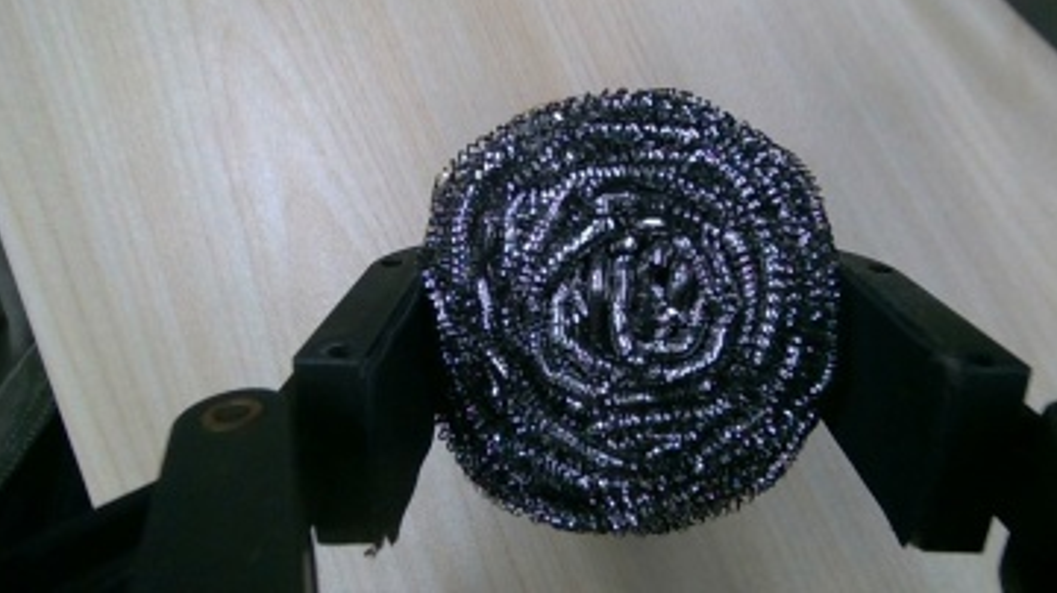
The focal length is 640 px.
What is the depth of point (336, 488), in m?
0.070
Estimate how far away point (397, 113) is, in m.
0.152
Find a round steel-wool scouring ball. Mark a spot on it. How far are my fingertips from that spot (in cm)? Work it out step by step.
Where the fingertips would meet: pixel (613, 277), depth ≈ 11.2 cm
Round steel-wool scouring ball: pixel (629, 277), depth ≈ 7.9 cm
Forward = object depth - fingertip depth = 7.9 - 11.2 = -3.3 cm
Right of the fingertips ≈ -0.1 cm
Down from the fingertips ≈ -0.2 cm
Distance = sqrt(forward^2 + right^2 + down^2) = sqrt((-3.3)^2 + (-0.1)^2 + (-0.2)^2) = 3.3 cm
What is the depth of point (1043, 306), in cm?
14.4
